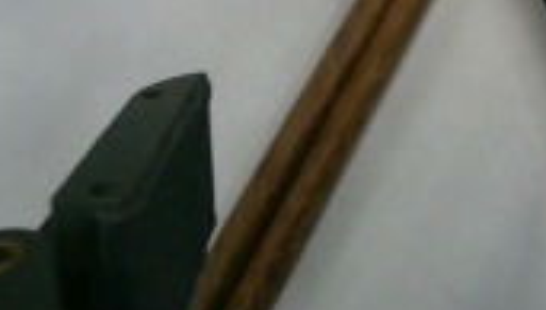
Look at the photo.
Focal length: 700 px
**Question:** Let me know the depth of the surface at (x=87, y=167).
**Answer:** 7.6 centimeters

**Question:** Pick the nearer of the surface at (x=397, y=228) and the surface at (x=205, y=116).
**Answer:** the surface at (x=205, y=116)

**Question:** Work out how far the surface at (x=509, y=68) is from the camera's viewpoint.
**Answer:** 14.9 centimeters

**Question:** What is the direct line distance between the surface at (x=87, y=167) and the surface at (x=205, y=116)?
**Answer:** 2.3 centimeters

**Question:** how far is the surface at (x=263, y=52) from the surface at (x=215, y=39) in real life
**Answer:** 1.1 centimeters

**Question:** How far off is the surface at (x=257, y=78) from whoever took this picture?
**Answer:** 14.8 centimeters

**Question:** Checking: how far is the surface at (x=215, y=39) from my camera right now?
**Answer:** 14.9 centimeters

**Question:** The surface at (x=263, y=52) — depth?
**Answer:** 14.8 centimeters

